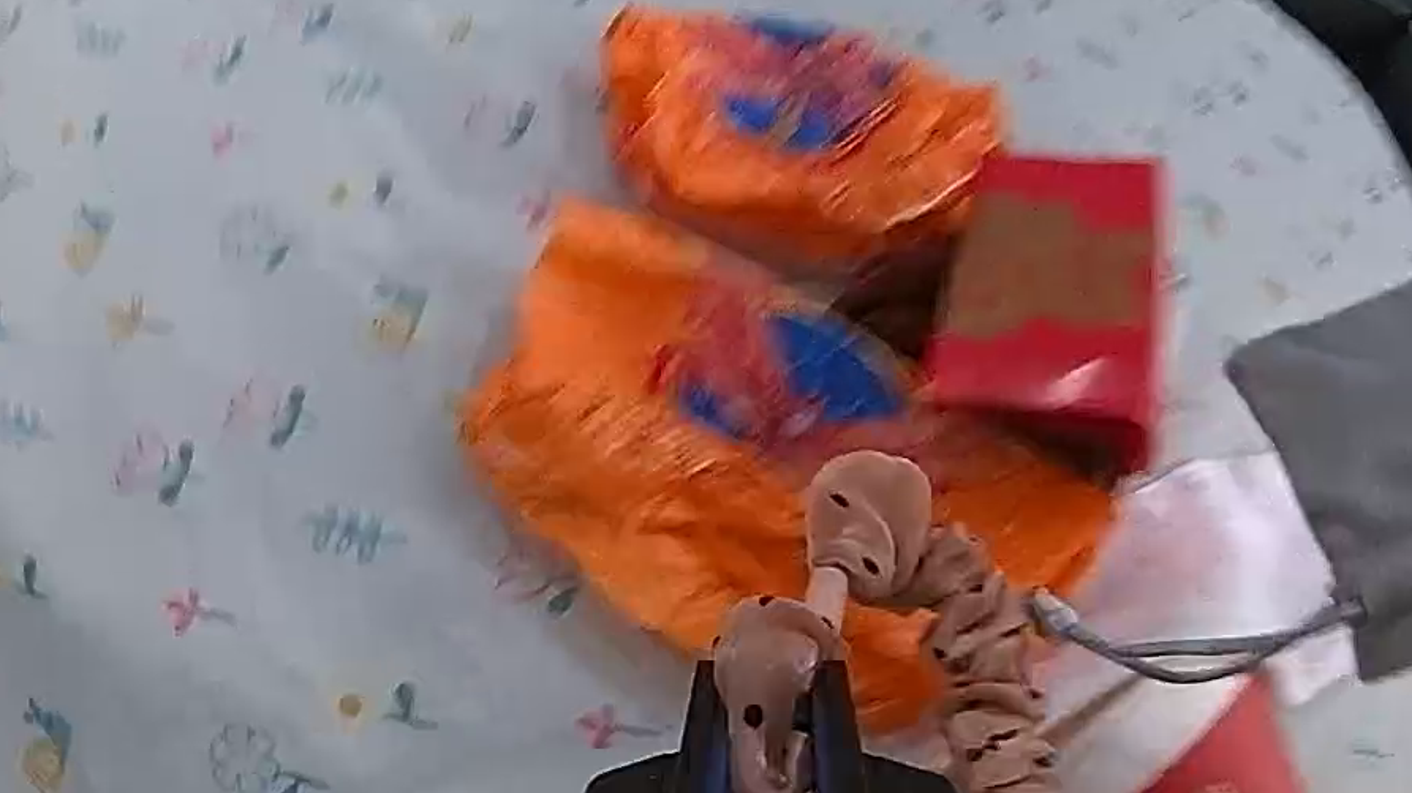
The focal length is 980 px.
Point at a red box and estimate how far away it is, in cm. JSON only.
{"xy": [1052, 296], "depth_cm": 22.7}
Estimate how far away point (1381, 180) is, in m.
0.383
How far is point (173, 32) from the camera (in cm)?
24.9
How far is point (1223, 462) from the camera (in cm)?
27.9
